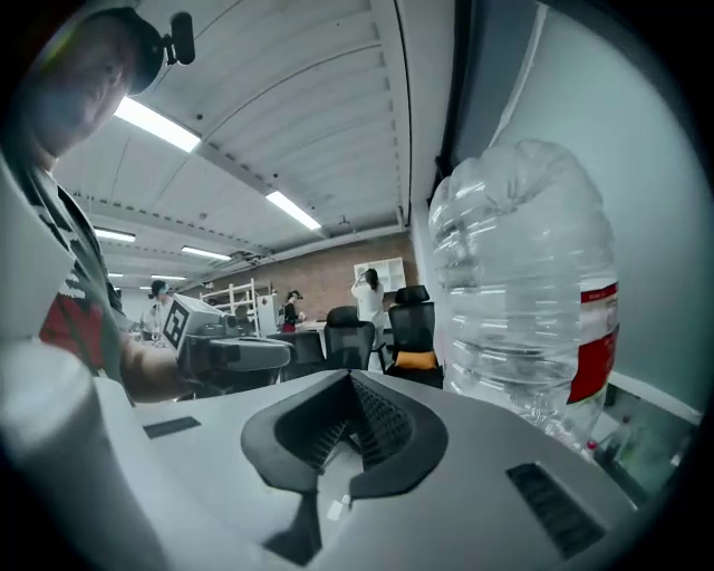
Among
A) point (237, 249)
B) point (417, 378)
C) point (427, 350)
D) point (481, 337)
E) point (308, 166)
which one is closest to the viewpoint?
point (481, 337)

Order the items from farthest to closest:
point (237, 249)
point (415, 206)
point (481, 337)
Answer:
point (237, 249), point (415, 206), point (481, 337)

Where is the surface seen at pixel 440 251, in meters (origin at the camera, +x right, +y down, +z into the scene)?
(0.116, -0.051, 0.220)

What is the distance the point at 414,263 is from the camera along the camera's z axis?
3.33 meters

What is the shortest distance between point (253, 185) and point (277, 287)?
2.85 m

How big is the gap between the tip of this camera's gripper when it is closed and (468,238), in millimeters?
187

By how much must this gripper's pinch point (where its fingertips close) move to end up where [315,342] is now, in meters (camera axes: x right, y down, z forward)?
(-0.337, 0.403, 1.229)

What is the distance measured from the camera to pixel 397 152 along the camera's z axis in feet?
5.45

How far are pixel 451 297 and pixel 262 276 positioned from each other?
484.7 cm

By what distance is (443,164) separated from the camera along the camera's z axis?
1.43 m

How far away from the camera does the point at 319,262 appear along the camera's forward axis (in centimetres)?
384.3

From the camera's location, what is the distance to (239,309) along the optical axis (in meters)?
3.92

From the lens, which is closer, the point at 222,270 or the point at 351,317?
the point at 351,317

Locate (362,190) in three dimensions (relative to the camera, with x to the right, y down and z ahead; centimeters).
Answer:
(7.9, -150.3, 239.0)

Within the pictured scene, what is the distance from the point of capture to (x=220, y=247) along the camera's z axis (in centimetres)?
323.4

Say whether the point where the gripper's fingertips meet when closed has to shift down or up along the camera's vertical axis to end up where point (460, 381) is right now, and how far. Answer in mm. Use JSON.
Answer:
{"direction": "down", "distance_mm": 75}

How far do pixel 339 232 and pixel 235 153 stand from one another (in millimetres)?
2665

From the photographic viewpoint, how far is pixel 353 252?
12.008ft

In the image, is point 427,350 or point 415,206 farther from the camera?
point 415,206

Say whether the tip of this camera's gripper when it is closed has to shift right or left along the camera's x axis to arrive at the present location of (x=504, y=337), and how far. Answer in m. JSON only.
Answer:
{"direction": "right", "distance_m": 0.160}

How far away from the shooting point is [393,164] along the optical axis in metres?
1.87

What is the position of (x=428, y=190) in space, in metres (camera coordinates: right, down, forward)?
(1.017, -1.380, 2.090)

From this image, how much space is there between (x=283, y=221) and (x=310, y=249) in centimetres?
89.7

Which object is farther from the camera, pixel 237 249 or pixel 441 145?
pixel 237 249

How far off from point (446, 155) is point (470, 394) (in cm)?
206.9

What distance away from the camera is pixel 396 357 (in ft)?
5.11

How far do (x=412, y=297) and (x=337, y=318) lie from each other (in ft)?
2.52
